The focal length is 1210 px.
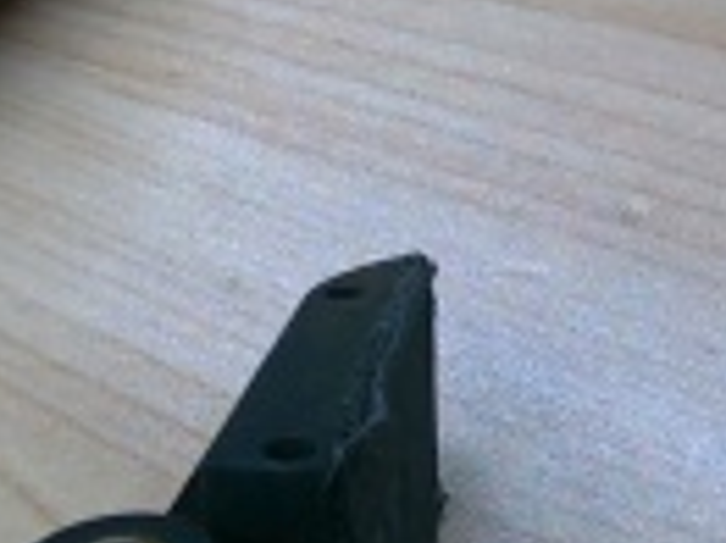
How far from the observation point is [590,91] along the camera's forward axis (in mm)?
131

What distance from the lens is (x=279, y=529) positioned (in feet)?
0.222

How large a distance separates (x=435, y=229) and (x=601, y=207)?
0.68 inches

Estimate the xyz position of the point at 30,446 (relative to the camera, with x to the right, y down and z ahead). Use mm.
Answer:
(-30, 16, 118)

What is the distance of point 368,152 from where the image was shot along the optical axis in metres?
0.131

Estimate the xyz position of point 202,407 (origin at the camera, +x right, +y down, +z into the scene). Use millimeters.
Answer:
(-14, 13, 118)

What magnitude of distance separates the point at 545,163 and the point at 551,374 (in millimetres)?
25

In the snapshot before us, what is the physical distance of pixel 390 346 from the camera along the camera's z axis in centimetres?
8.2

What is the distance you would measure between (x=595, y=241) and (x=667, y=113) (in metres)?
0.018

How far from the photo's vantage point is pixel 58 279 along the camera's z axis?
12.8 centimetres

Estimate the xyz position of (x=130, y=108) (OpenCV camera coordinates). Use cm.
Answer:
(-2.4, -1.8, 13.9)

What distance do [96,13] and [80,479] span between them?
58mm

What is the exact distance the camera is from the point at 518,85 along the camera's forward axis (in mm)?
133

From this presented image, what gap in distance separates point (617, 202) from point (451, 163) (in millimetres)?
18

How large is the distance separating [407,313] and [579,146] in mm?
48

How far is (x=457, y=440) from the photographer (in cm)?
11.1

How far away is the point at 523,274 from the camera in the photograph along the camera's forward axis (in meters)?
0.120

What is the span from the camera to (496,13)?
0.139m
